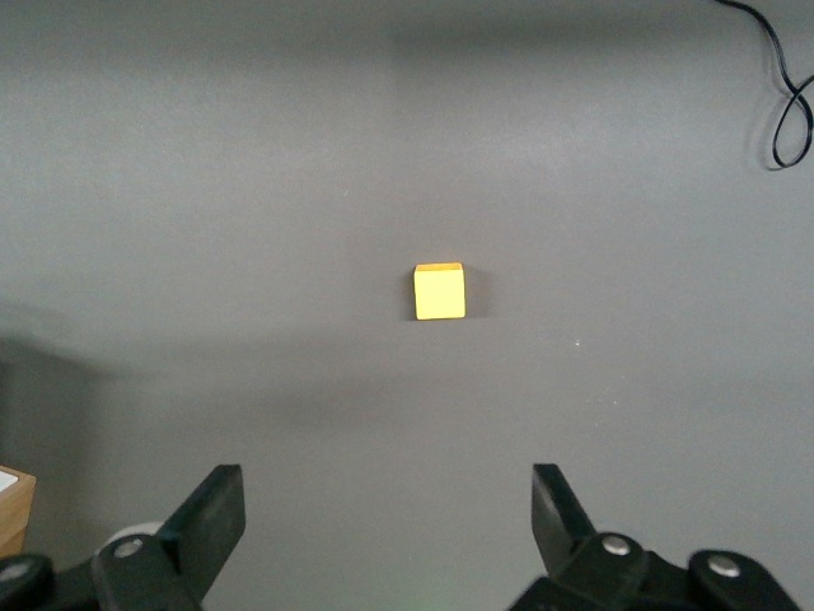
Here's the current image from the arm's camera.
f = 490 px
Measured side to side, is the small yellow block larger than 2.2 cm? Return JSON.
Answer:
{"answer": true}
